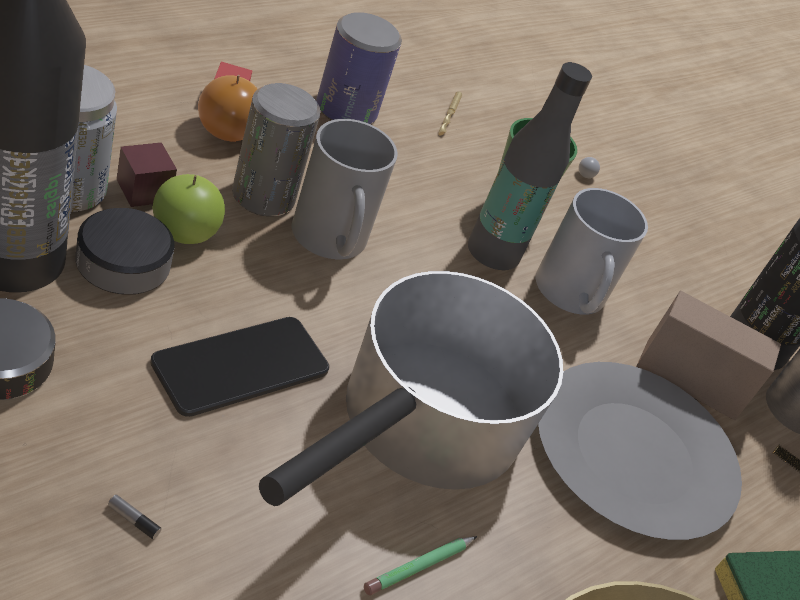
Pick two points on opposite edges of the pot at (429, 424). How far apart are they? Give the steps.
Physical span: about 15.5 cm
Opposite edges: (352, 373), (503, 472)
Apparent span = sqrt((503 - 352)^2 + (472 - 373)^2) = 181 px
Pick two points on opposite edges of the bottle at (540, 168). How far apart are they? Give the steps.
Physical span: about 5.8 cm
Opposite edges: (507, 153), (560, 178)
Apparent span = sqrt((560 - 507)^2 + (178 - 153)^2) = 59 px
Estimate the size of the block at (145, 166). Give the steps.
Physical span: about 5.9 cm
Opposite edges: (143, 144), (149, 204)
Apparent span = sqrt((149 - 143)^2 + (204 - 144)^2) = 60 px
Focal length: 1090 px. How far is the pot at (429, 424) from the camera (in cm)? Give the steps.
Depth = focal length * physical span / apparent span = 1090 * 15.5 / 181 = 93.3 cm
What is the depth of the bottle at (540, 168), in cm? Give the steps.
Depth = focal length * physical span / apparent span = 1090 * 5.8 / 59 = 107.2 cm
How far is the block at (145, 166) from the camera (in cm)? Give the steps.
Depth = focal length * physical span / apparent span = 1090 * 5.9 / 60 = 107.2 cm
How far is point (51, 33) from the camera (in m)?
0.784
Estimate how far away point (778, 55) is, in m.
1.701
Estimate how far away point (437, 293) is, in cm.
98.3
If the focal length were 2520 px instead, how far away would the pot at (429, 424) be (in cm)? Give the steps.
Depth = focal length * physical span / apparent span = 2520 * 15.5 / 181 = 215.8 cm
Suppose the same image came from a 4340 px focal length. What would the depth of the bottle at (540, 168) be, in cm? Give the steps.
Depth = focal length * physical span / apparent span = 4340 * 5.8 / 59 = 426.6 cm
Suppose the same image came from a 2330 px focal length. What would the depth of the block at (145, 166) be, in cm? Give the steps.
Depth = focal length * physical span / apparent span = 2330 * 5.9 / 60 = 229.1 cm
